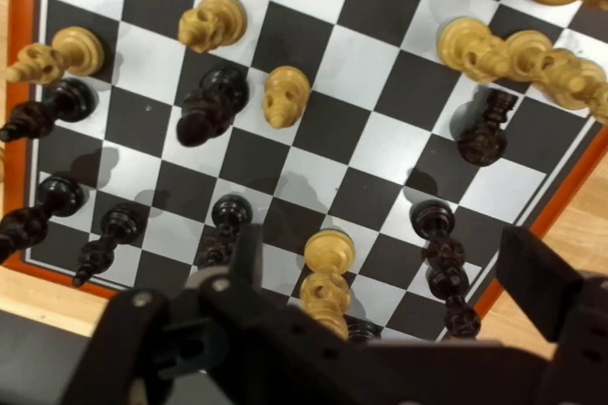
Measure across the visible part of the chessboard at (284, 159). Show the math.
Physical size ≈ 39.9 cm
Edge pixels: (6, 159), (597, 159)
Apparent size = 597 - 6 = 591 px
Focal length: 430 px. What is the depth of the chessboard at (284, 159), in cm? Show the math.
Distance = focal length × physical size / apparent size = 430 × 39.9 / 591 = 29.0 cm
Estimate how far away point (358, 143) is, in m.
0.28
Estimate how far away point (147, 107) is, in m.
0.28
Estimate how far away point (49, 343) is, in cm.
177.9
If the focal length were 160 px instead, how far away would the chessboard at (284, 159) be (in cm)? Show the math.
Distance = focal length × physical size / apparent size = 160 × 39.9 / 591 = 10.8 cm
